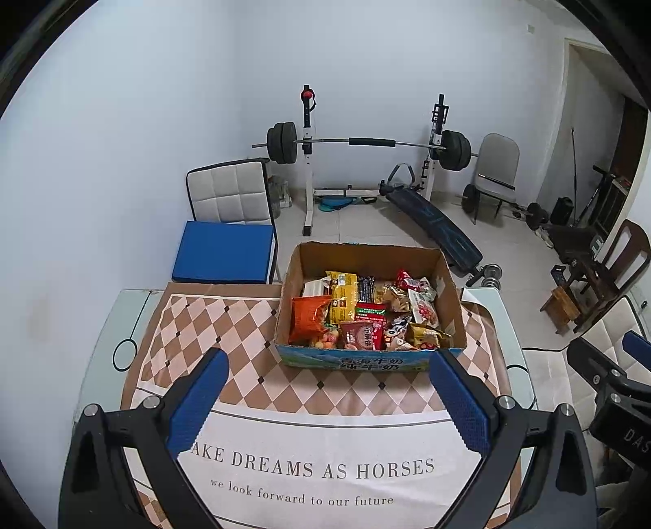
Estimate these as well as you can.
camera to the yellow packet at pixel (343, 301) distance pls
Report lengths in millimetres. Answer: Looking through the camera, the yellow packet at pixel (343, 301) is about 528mm away.
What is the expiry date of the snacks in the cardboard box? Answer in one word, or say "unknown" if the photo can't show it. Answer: Unknown
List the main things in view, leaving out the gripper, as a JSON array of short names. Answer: ["cardboard box", "snack packets", "table", "checkered table cover", "barbell", "barbell rack", "weight bench", "grey chair", "wooden chair", "white quilted chair"]
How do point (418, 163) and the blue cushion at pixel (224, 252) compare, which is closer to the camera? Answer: Weighing point (418, 163) against the blue cushion at pixel (224, 252) for camera distance, the nearer is the blue cushion at pixel (224, 252).
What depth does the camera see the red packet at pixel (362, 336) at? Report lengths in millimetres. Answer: The depth at the red packet at pixel (362, 336) is 469mm.
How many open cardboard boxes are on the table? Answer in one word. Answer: One
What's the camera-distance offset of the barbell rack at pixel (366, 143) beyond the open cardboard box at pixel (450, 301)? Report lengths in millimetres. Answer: The depth gap between the open cardboard box at pixel (450, 301) and the farther barbell rack at pixel (366, 143) is 1123mm.
